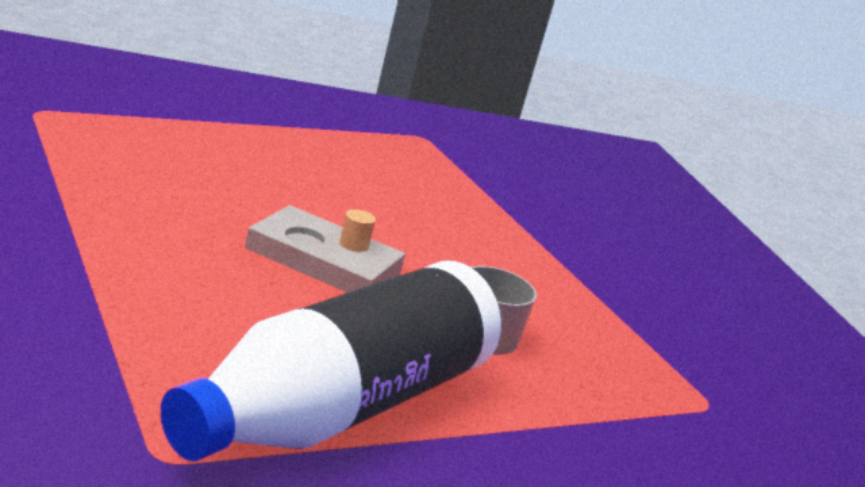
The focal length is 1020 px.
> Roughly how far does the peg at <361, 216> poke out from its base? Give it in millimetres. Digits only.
19
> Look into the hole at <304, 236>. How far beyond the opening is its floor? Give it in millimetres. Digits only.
4
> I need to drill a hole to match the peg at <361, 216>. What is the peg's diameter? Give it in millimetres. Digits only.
18
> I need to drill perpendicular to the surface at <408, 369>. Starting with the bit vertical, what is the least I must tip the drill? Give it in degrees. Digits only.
75
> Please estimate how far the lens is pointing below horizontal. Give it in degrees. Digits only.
24
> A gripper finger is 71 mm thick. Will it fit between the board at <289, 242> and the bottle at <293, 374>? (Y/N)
N
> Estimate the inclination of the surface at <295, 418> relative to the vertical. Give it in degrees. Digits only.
4
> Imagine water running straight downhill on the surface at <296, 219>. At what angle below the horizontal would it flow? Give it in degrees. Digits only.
1
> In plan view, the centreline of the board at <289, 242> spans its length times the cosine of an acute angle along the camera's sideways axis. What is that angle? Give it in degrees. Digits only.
23
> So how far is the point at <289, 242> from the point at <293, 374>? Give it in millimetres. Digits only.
189
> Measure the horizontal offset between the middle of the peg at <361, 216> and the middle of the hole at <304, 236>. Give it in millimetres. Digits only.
30
